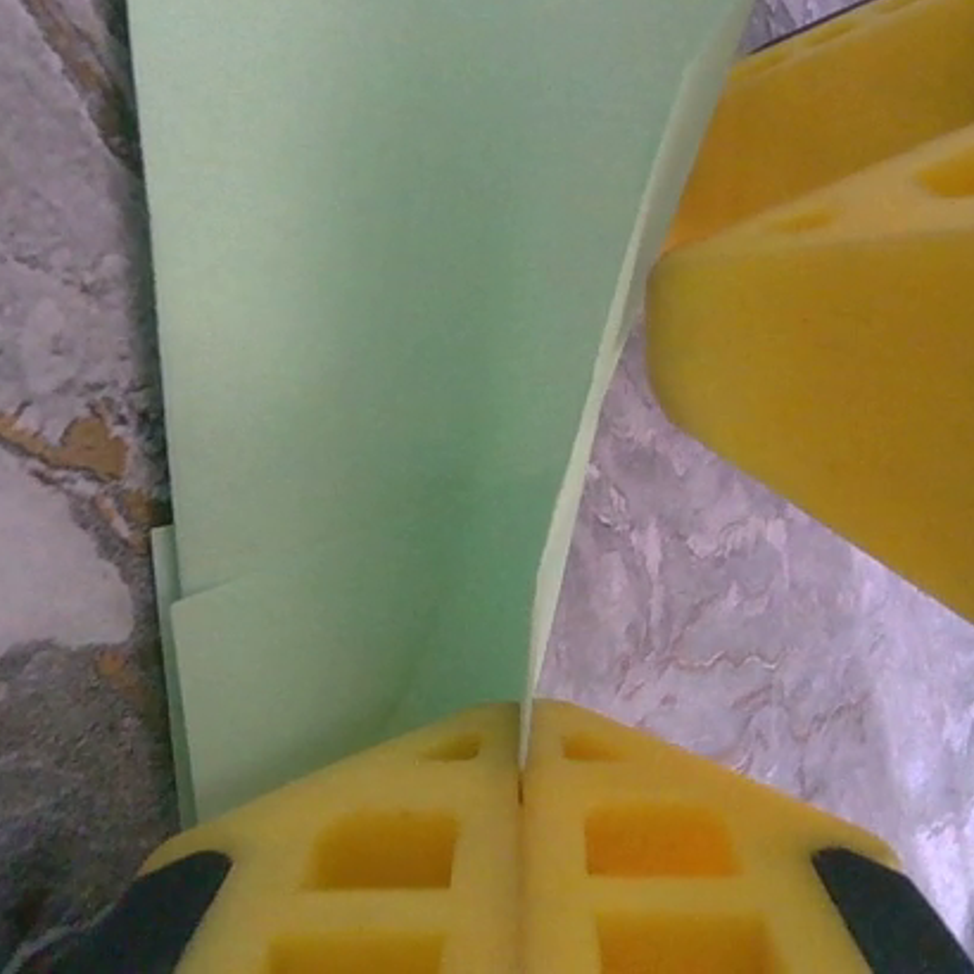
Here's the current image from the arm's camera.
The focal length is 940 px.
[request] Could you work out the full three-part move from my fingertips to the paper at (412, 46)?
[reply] Left by 0.010 meters, up by 0.064 meters, forward by 0.030 meters.
